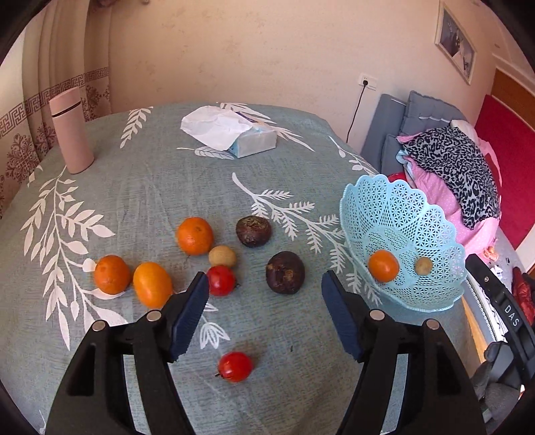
the round brown fruit near (285, 269) width estimate: 3.8cm.
camera proximity the round brown fruit near (285, 269) vs the light-blue lattice basket: The round brown fruit.
shallower of the red tomato near (234, 367) and the large orange near (194, 234): The red tomato.
distance from the red tomato near (234, 367) to the large orange near (194, 234): 12.6cm.
